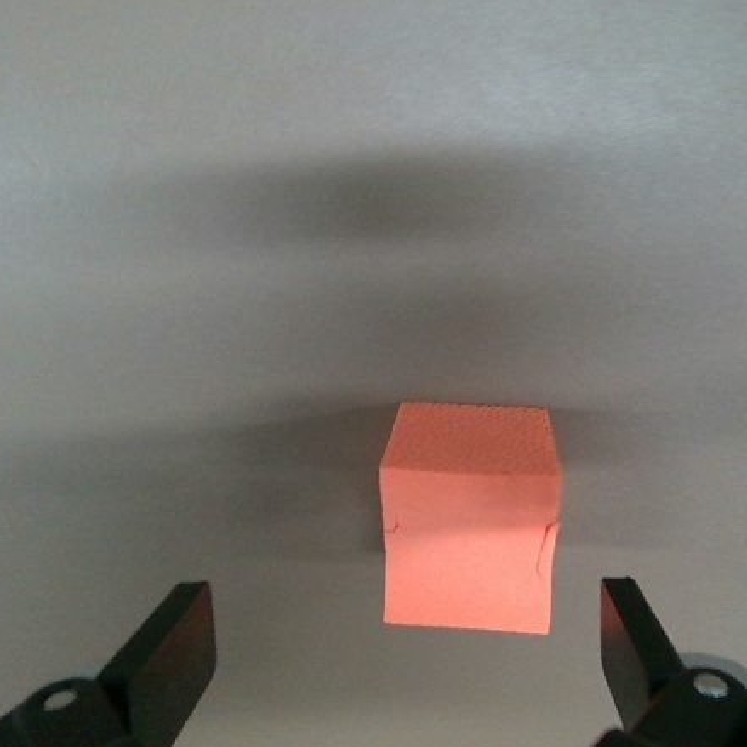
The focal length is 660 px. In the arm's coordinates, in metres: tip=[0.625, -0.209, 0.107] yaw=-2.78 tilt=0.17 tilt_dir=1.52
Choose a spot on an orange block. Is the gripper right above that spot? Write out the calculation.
Orange block: pixel (468, 472)
Where the gripper would land: (431, 475)
Error right in the picture ≈ 0.012 m
Error up in the picture ≈ 0.001 m
Picture right, in the arm's axes = (cos(yaw), sin(yaw)) = (cos(-2.78), sin(-2.78)) = (-0.935, -0.354)
Picture up, in the arm's axes = (-sin(yaw), cos(yaw)) = (0.354, -0.935)
Move = error right × picture right + error up × picture up = 0.012 × (-0.935, -0.354) + 0.001 × (0.354, -0.935) = (-0.011, -0.005) m
Target = tip + move = (0.625, -0.209) + (-0.011, -0.005) = (0.614, -0.214) m
Length of the move = √((-0.011)² + (-0.005)²) = 0.012 m
Lined up (within 0.02 m)? 0.012 < 0.02, so yes
